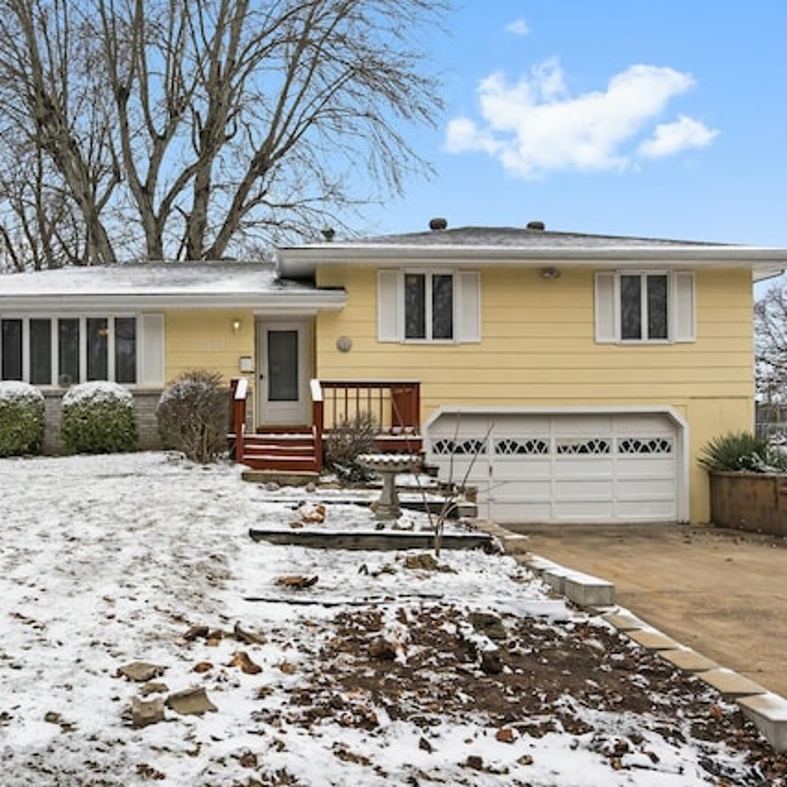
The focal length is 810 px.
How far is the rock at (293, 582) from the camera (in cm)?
546.5
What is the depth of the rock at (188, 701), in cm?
350.6
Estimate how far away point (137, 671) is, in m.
3.801
